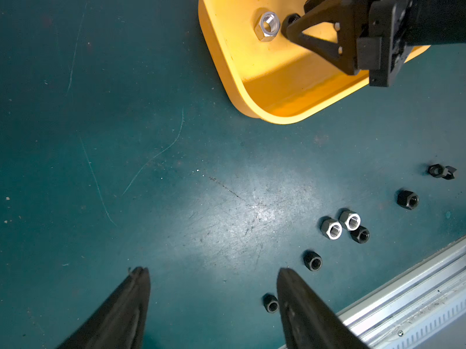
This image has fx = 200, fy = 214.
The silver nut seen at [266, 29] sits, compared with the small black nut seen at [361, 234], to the left in the photo.
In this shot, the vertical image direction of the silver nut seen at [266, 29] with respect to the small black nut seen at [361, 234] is up.
